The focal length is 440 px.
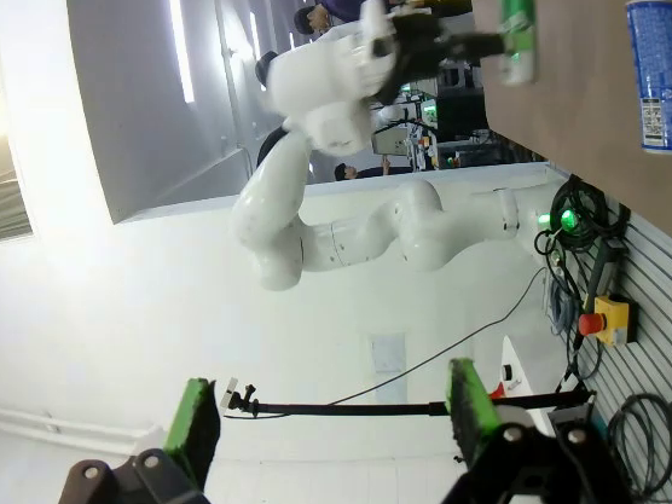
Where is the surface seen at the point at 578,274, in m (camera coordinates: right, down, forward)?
(0.526, 0.049, 0.845)

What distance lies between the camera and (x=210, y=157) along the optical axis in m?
3.18

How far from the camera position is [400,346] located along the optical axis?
2.18 metres

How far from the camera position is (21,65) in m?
1.67

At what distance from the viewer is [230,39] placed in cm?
359.4

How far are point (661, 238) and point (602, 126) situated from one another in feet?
0.72

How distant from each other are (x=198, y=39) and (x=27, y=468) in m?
3.54

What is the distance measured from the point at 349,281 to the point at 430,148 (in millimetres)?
1122

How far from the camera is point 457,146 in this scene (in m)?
3.43

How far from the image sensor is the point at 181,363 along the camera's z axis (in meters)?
2.26

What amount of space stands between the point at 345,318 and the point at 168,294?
0.91 m

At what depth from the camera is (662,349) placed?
52.9 centimetres

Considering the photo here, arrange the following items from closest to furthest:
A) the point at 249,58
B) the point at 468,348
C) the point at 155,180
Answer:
the point at 468,348 → the point at 155,180 → the point at 249,58

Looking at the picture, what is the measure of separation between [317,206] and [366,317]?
605 mm

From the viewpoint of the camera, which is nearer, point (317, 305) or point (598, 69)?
point (598, 69)

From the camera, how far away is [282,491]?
2.49 m

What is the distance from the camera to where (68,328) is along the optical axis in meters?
2.23

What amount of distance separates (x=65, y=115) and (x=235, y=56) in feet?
7.41

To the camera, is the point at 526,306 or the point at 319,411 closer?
the point at 319,411

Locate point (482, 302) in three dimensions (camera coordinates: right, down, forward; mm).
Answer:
(731, 252, 2074)

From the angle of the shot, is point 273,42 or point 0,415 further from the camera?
point 273,42

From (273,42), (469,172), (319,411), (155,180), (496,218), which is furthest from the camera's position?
(273,42)

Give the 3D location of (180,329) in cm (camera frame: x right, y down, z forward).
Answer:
(-82.3, 40.9, 218.2)
